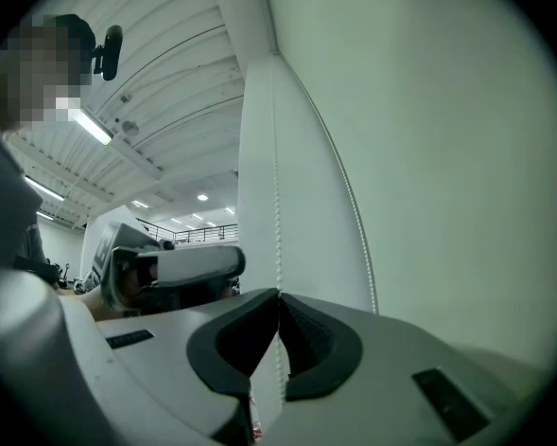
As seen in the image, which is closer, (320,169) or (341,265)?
(341,265)

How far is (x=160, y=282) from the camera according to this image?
97mm

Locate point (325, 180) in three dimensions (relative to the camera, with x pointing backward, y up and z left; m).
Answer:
(-0.254, 0.080, -0.089)

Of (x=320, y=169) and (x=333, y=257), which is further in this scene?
(x=320, y=169)

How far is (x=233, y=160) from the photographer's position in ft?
5.88

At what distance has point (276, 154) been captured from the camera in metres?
0.29

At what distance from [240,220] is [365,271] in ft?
0.76

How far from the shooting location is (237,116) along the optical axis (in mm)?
1350

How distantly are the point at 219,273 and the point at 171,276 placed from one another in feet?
0.14

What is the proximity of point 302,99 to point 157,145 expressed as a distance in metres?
2.12

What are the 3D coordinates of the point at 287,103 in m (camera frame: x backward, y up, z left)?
(-0.352, 0.356, -0.026)

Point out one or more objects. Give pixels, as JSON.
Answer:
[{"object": "bead chain", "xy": [276, 217]}]

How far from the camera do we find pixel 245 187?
283mm

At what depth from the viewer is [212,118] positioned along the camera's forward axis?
1303mm

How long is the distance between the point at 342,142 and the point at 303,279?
0.28 meters

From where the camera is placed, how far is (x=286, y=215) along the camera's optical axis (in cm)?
24.9

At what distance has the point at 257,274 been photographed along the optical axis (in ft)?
0.75

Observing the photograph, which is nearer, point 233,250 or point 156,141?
point 233,250
